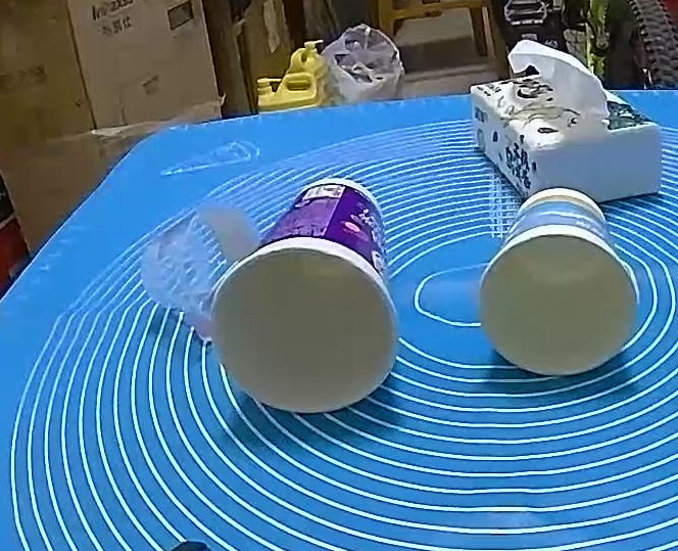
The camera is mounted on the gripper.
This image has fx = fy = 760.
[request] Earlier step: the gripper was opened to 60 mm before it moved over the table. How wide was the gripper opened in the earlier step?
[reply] The gripper was opened to 60 mm.
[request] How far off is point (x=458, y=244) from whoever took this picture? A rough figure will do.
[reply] Estimated at 45 cm.
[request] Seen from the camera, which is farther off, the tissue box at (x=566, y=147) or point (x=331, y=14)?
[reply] Point (x=331, y=14), by depth.
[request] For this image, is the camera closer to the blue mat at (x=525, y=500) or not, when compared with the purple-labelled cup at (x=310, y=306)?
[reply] Yes
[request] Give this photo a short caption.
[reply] Two cups lying on a blue mat
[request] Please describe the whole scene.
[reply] A blue surface with white curved lines holds two containers on their sides, a tissue box and a piece of translucent plastic. Behind it are cardboard boxes, a yellow jug, a plastic bag and part of a wheel with a chunky tyre.
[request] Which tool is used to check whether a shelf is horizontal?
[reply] A spirit level
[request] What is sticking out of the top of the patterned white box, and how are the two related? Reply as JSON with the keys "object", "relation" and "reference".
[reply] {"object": "white tissue", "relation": "in", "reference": "tissue box"}
